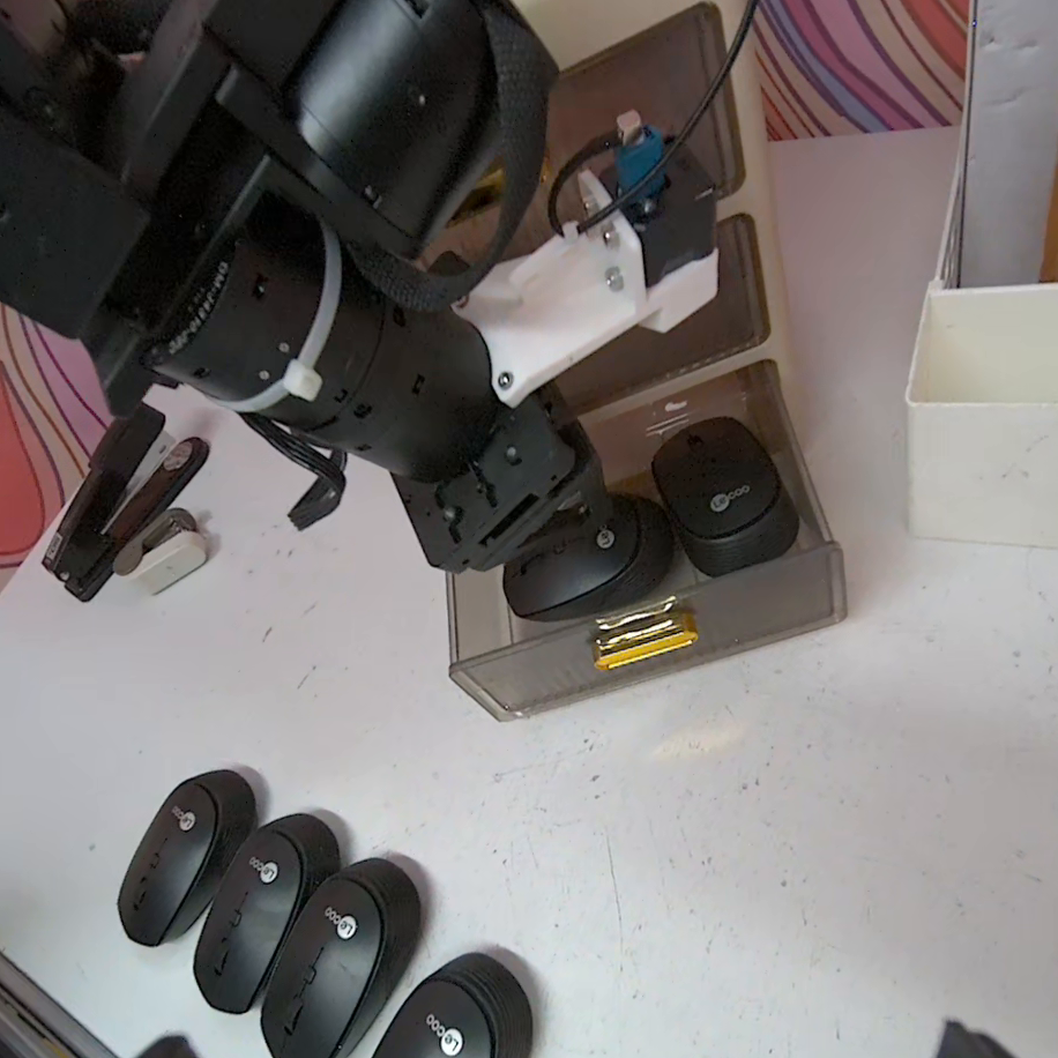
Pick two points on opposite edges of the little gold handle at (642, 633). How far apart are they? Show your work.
Real size ≈ 5.1 cm
Edges: (594, 649), (694, 617)
Size in pixels = √((694 − 594)² + (649 − 617)²) = 105 px
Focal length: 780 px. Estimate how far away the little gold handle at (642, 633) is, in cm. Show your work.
Distance = focal length × real size ÷ size in pixels = 780 × 5.1 ÷ 105 = 37.9 cm
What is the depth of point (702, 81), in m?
0.297
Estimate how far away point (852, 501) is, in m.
0.426
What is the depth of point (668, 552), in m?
0.433
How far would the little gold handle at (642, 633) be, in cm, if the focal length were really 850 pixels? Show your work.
Distance = focal length × real size ÷ size in pixels = 850 × 5.1 ÷ 105 = 41.3 cm
